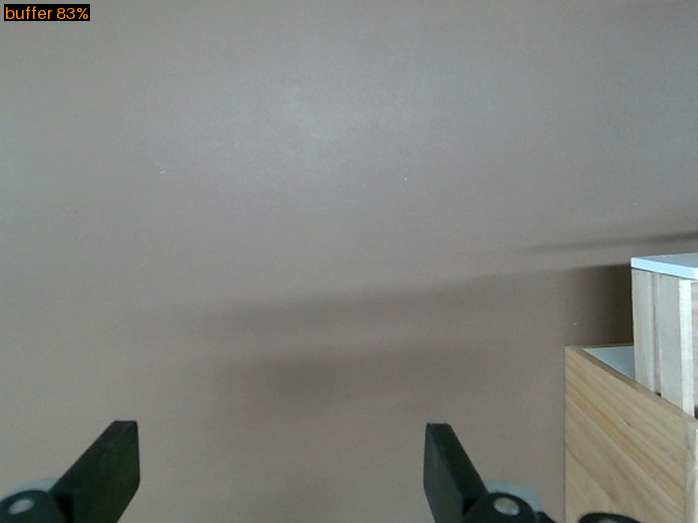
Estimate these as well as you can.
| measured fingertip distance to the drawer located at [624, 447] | 437 millimeters |
